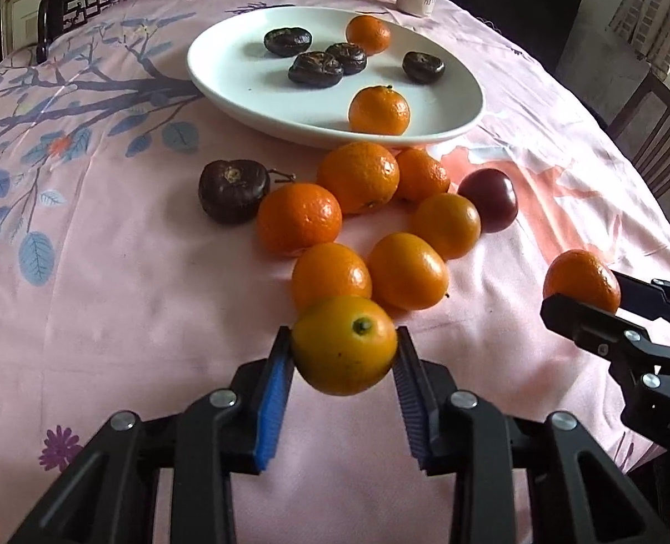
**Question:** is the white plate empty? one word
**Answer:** No

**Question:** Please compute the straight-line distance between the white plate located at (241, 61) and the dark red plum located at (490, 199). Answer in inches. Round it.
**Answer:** Close to 9 in.

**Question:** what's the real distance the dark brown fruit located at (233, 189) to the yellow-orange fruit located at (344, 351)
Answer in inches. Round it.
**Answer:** Best guess: 4 in.

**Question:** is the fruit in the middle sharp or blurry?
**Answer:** reasonably sharp

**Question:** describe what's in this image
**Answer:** A black gripper holds a yellow-orange fruit over a pink patterned tablecloth, with more orange and dark fruits on the table and on a white plate, and a second gripper holding an orange fruit at the right.

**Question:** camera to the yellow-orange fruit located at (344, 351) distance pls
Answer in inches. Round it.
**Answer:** 4 in, roughly.

